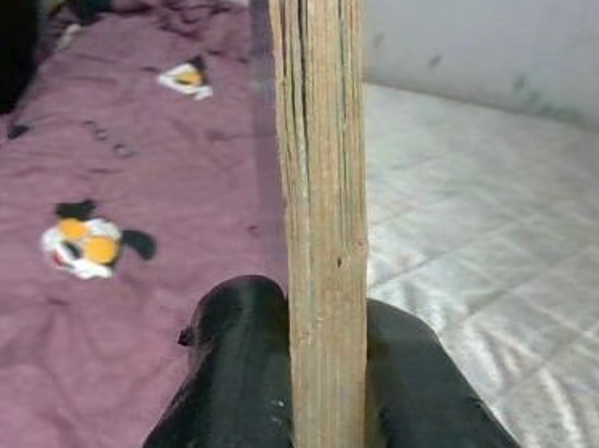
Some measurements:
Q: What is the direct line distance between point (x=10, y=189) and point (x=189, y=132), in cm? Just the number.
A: 27.0
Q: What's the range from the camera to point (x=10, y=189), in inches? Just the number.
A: 28.3
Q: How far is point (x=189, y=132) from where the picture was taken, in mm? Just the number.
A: 907
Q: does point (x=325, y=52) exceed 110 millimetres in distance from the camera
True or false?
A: False
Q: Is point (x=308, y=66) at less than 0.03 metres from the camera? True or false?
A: False
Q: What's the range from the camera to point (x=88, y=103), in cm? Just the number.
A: 90.6
